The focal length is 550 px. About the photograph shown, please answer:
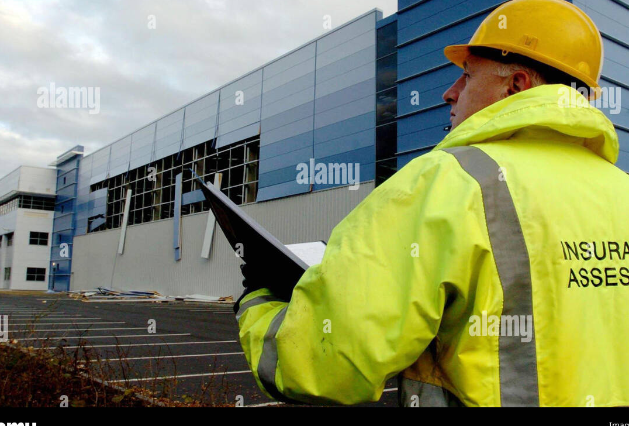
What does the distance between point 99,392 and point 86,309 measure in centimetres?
1730

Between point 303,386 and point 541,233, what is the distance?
59 centimetres

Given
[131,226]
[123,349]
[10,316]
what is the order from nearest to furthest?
1. [123,349]
2. [10,316]
3. [131,226]

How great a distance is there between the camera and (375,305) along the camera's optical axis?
108 centimetres

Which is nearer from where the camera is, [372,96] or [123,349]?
[123,349]

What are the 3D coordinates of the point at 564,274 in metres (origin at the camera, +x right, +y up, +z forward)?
(0.52, -0.13, 1.14)

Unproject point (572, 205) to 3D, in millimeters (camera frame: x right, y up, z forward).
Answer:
(567, 16, 1200)

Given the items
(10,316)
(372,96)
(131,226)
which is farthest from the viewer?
(131,226)

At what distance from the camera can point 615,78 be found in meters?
14.3

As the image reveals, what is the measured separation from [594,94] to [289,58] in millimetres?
23057

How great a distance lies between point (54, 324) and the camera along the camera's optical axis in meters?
13.5

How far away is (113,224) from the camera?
39701 millimetres

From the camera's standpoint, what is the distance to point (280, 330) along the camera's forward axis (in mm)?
1191

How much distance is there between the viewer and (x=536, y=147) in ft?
4.17

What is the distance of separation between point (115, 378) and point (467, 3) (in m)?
14.1

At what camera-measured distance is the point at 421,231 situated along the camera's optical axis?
1093 mm

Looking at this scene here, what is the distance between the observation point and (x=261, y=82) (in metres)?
25.5

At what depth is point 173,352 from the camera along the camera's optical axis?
29.0 feet

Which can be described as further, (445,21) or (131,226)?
(131,226)

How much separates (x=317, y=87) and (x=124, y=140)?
21904mm

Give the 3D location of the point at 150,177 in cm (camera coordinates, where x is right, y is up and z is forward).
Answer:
(-1021, 225, 3469)

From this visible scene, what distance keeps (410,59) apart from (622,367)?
17298 mm

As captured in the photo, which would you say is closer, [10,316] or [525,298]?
[525,298]
